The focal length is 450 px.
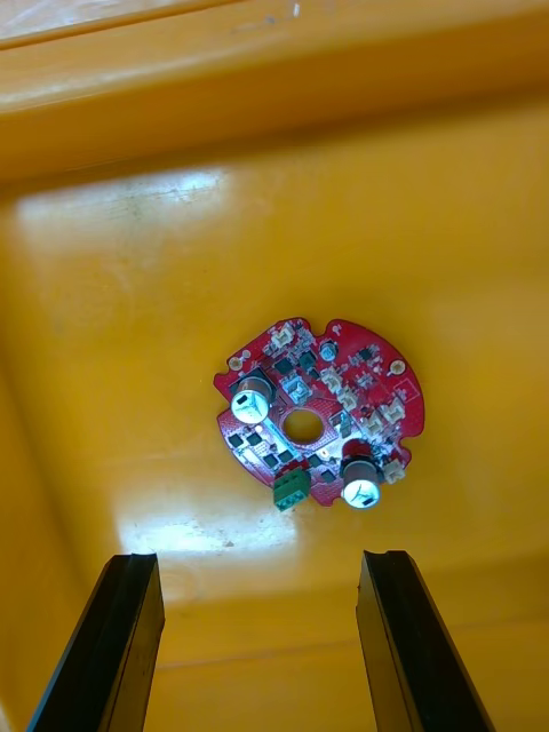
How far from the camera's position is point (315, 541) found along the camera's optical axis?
9.03 inches

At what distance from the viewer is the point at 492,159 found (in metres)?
0.178

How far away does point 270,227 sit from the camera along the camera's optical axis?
186 mm

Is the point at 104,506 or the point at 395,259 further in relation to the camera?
the point at 104,506

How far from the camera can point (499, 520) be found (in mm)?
225

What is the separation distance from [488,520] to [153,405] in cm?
17.6

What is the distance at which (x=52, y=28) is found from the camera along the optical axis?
0.372 ft

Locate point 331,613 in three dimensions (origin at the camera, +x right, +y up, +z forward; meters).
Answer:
(0.037, -0.141, 0.243)

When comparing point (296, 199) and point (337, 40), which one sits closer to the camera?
point (337, 40)

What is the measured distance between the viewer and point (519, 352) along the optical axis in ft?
0.657

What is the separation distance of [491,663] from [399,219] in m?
0.231

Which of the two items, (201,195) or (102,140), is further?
(201,195)

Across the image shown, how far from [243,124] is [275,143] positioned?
0.020 m

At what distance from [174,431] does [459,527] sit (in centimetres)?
15.1

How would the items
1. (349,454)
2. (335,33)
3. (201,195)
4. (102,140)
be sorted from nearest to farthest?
(335,33) → (102,140) → (201,195) → (349,454)

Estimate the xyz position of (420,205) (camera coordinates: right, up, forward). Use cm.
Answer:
(6.4, 6.1, 18.3)

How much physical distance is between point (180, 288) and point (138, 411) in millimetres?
61

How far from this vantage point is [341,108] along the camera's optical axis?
0.162 metres

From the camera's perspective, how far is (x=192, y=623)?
24.5 cm

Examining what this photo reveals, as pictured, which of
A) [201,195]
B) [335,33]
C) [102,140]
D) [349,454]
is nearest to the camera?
[335,33]

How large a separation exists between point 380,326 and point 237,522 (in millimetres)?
120

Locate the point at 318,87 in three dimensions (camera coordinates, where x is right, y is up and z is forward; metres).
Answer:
(0.017, 0.083, 0.138)

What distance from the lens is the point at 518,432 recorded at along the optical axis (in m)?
0.211
